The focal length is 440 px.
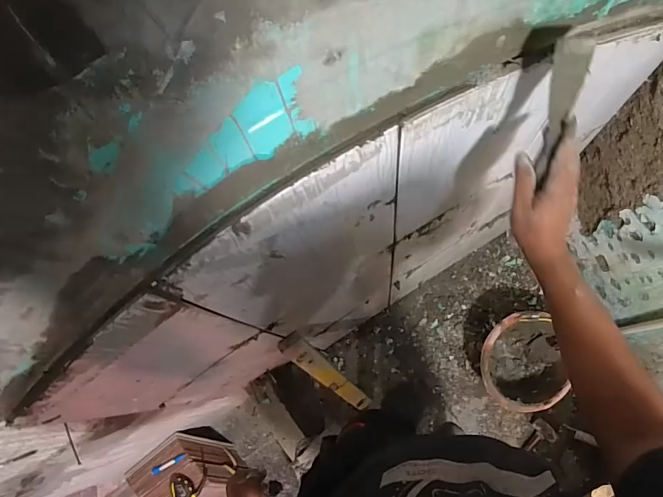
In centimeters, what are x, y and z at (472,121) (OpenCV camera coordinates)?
(14.2, -13.7, 43.0)

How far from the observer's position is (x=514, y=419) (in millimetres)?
1210

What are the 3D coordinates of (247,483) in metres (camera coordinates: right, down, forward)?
(-0.149, 0.345, 0.591)

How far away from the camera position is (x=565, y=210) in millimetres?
389

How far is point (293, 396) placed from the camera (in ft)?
4.086

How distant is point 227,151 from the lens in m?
0.292

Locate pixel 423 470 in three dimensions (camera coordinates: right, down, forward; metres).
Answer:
(0.064, 0.172, 0.301)

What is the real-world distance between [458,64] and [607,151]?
0.640m

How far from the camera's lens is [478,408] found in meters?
1.243

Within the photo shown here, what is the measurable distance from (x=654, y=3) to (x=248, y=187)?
0.501m

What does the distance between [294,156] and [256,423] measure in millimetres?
1249

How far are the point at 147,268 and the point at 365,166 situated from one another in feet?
0.695

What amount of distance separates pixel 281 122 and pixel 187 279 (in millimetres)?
170

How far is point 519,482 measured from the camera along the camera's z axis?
0.278 metres

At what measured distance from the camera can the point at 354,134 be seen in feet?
1.173

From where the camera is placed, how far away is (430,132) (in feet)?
1.334

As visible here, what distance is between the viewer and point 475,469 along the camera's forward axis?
11.52 inches

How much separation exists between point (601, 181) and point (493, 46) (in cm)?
69.0

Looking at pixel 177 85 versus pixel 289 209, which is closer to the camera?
pixel 177 85
